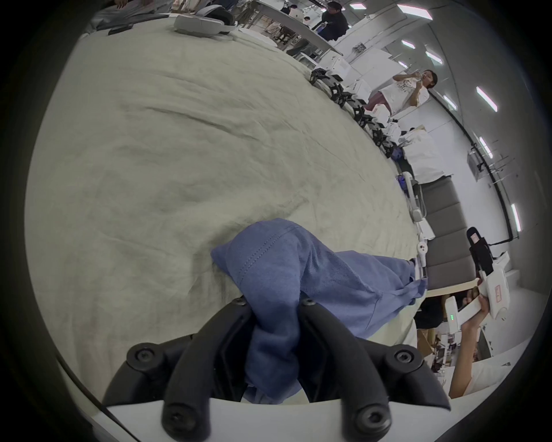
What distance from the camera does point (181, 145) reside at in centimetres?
12.3

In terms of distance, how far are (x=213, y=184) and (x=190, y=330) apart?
11.6cm

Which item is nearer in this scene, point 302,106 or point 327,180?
point 327,180

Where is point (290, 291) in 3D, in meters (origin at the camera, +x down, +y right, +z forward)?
(0.041, 0.008, 0.089)

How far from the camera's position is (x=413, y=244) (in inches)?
22.15

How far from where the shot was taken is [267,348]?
7.2cm

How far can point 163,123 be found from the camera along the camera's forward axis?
11.6 centimetres

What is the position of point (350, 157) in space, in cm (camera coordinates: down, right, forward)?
(-15.4, 17.8, 34.9)

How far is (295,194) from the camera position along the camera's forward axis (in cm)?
18.6

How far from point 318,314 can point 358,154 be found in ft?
1.527

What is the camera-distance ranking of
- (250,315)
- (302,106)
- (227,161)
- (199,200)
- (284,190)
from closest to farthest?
(250,315) < (199,200) < (227,161) < (284,190) < (302,106)

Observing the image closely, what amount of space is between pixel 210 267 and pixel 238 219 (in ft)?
0.150

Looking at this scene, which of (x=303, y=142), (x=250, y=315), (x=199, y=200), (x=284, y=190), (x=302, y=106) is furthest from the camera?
(x=302, y=106)

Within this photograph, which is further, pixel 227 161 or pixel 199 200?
pixel 227 161

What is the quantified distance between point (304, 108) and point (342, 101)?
44.5 cm

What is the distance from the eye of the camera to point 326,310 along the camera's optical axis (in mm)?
81

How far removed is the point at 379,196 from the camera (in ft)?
1.294

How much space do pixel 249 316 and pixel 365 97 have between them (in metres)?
0.881

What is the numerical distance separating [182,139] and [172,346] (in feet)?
0.527

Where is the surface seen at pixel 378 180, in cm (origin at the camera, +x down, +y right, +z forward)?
(-13.1, 32.8, 44.8)

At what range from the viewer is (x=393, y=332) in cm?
25.4

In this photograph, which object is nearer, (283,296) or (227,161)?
(283,296)

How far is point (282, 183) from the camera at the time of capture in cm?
18.0
